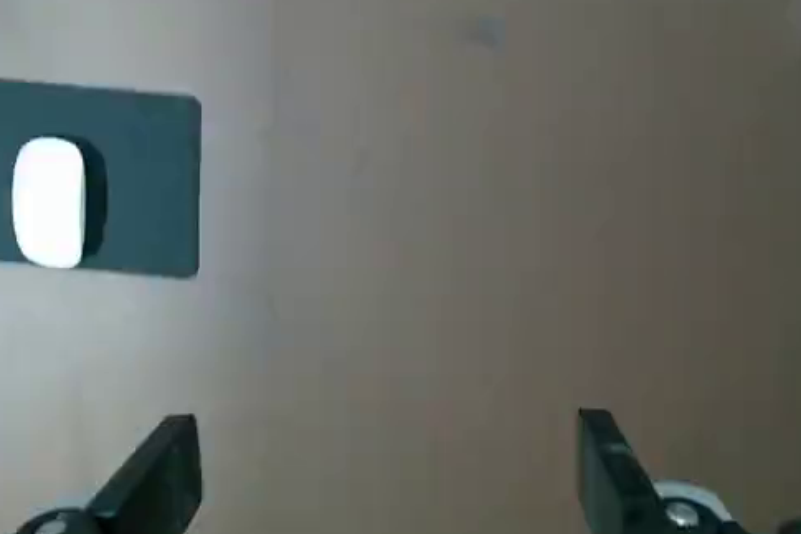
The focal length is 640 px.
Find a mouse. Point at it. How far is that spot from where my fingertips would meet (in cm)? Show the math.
Where the fingertips would meet: pixel (393, 415), depth ≈ 15.6 cm
Mouse: pixel (50, 162), depth ≈ 54.2 cm
Forward = object depth - fingertip depth = 54.2 - 15.6 = 38.6 cm
Right of the fingertips ≈ -31.4 cm
Down from the fingertips ≈ -7.9 cm
Total distance = sqrt(forward^2 + right^2 + down^2) = sqrt(38.6^2 + (-31.4)^2 + (-7.9)^2) = 50.4 cm
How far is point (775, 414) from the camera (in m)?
0.586
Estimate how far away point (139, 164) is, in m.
0.556
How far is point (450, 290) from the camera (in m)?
0.571
